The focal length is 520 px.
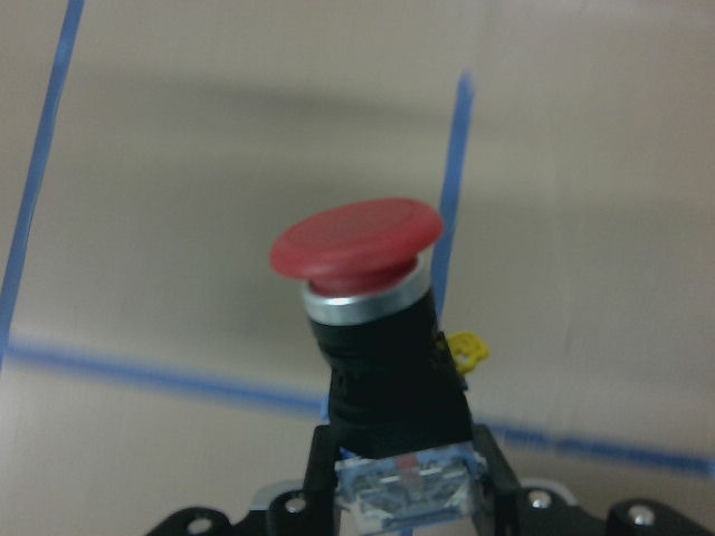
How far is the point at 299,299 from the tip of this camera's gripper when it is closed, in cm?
17.9

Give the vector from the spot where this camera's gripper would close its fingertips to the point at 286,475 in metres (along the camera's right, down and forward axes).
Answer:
(-0.057, 0.064, 0.144)

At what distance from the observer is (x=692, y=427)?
0.961 ft

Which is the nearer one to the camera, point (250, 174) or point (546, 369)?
point (546, 369)

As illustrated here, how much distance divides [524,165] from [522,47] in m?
0.09

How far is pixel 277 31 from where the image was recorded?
0.37 metres

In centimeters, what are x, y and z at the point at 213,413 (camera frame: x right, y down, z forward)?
(-9.1, 9.0, 31.6)

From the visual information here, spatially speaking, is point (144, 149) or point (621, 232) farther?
point (144, 149)

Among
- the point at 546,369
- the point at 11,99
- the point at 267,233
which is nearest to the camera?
the point at 546,369

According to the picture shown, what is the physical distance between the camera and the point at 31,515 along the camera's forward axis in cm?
31.1

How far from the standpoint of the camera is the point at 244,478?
0.31m

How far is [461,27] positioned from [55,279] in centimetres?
32.7

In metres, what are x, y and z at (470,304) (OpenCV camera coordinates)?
(0.067, 0.023, 0.319)

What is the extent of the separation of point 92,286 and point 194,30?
197mm

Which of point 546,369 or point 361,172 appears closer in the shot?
point 546,369

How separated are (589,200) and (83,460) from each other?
13.94 inches

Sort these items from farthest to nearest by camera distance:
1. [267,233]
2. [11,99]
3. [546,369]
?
1. [11,99]
2. [267,233]
3. [546,369]

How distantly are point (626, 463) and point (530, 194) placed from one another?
16.8 cm

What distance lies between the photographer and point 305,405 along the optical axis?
1.026 feet

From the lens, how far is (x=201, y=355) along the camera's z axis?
32.5 centimetres

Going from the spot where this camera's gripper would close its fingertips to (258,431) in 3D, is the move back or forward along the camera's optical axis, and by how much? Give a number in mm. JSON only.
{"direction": "forward", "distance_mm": 151}

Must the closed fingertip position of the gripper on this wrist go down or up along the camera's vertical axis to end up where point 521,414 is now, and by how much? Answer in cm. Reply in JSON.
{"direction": "down", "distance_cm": 2.8}

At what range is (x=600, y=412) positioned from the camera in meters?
0.30

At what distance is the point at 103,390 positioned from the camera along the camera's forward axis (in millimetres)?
325

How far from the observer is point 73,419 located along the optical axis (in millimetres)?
322

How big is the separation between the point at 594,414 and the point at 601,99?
203mm

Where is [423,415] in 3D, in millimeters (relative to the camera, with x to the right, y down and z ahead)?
(15, 36, 126)
